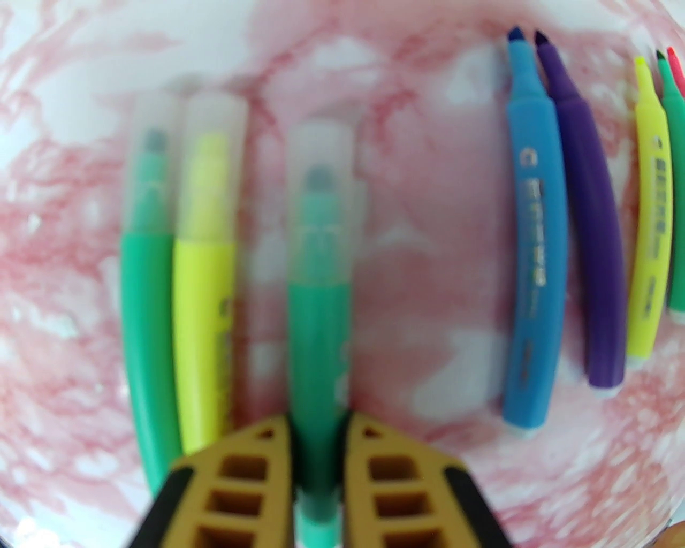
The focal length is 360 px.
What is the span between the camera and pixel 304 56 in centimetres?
8.5

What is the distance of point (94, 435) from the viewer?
9.7 cm

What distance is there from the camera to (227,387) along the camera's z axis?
0.281 ft

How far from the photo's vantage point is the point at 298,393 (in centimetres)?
8.0

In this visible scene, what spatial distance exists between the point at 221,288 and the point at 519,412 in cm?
8.9

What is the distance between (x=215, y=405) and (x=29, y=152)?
0.107 meters

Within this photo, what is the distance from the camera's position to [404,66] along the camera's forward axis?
0.085 meters

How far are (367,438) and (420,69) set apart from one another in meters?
0.097

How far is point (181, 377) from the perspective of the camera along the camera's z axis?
80 mm

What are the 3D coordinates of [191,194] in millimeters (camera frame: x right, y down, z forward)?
(-31, -15, 80)

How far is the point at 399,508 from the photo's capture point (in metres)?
0.057

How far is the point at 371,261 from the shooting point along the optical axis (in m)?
0.090

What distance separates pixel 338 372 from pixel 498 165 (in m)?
0.069

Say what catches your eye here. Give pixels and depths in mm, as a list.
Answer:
- yellow pen (202,321): 80 mm
- green pen (320,343): 78 mm

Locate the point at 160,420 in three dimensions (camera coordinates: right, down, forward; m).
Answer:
(-0.043, 0.044, 0.082)
